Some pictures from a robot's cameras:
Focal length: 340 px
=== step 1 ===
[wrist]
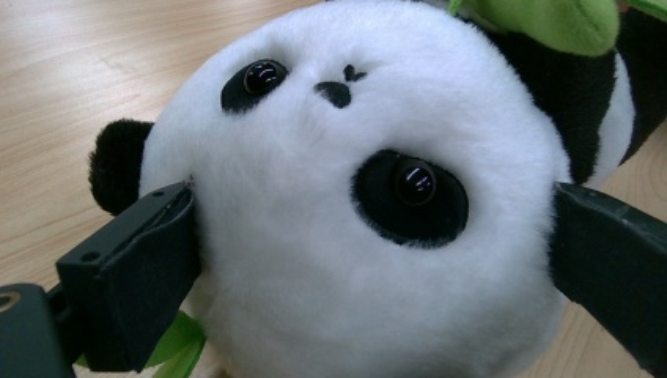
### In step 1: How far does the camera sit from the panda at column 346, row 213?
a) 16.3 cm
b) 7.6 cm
b

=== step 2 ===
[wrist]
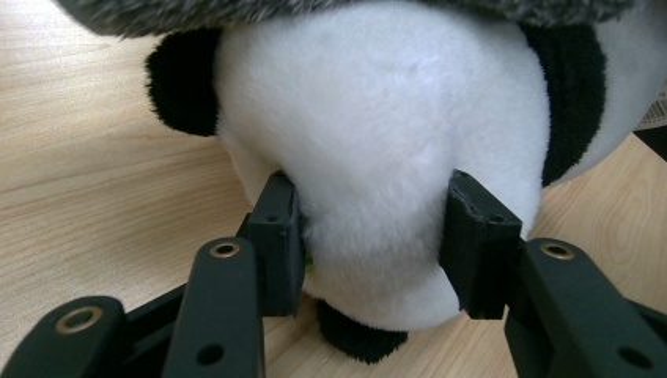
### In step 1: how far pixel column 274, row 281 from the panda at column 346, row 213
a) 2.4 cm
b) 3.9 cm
a

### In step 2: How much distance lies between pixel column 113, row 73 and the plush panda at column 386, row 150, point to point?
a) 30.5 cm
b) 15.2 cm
b

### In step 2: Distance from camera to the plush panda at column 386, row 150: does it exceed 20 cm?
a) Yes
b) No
b

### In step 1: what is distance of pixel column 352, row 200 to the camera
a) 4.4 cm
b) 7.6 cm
b

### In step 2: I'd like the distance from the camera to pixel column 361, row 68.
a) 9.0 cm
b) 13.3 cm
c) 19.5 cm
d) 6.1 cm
a

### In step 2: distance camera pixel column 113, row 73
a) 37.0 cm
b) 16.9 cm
b

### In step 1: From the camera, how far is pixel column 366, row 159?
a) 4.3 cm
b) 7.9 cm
b

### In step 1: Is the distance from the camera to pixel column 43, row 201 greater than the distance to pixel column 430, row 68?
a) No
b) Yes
b

